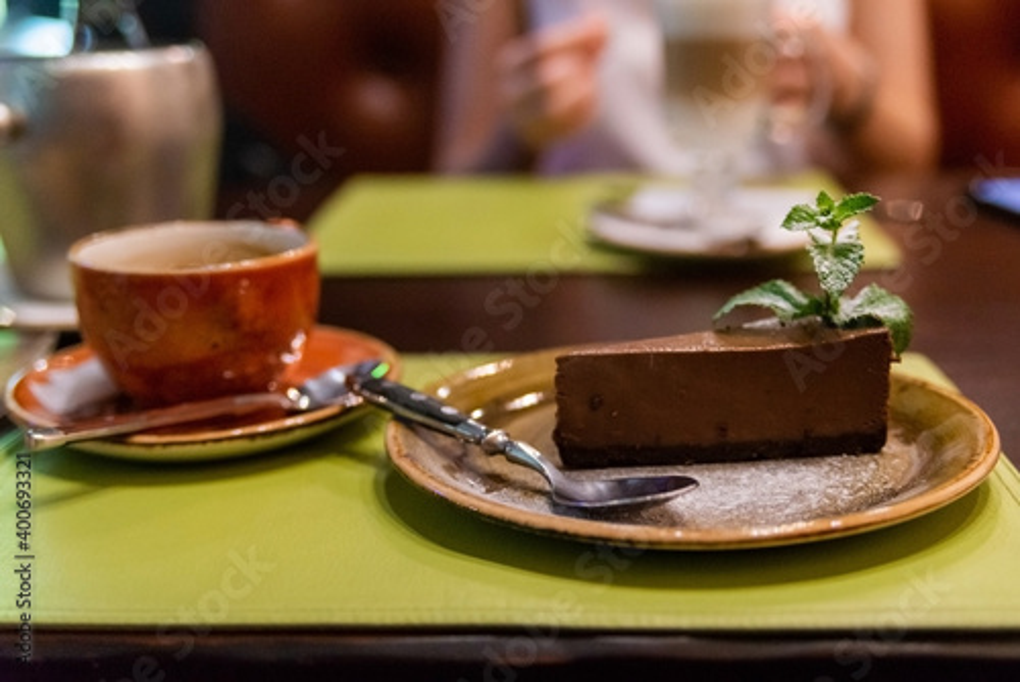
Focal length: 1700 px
the camera and the gold ceramic plate @ (723,493) less than 350 mm apart?
No
the camera and the spot at pixel (992,499) less than 790 mm apart?
Yes
the camera and the mint sprig less than 1300 mm apart?
Yes
the camera and the slice of chocolate cheesecake less than 300 mm apart?
No
the camera and the metal spoon @ (205,409) less than 400 mm apart?
No
